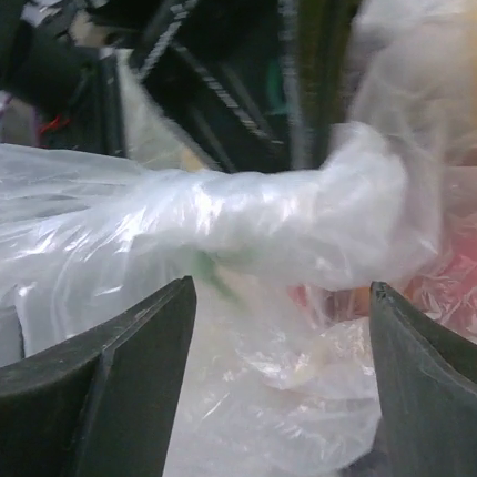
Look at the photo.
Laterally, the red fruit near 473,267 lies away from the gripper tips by four inches right.
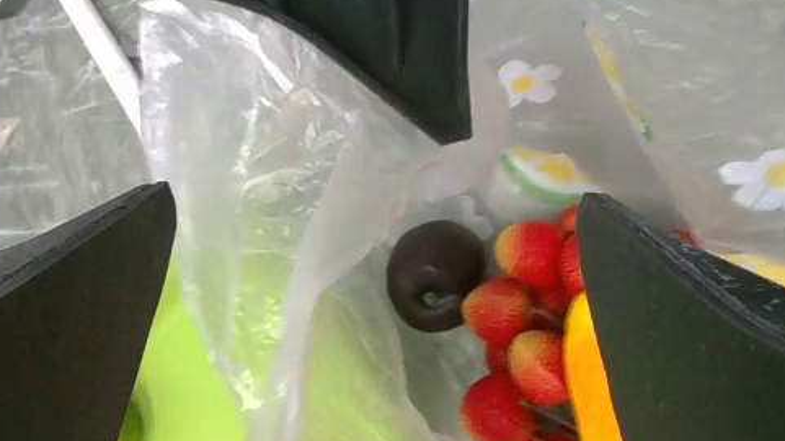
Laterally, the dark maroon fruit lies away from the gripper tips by one inch right.
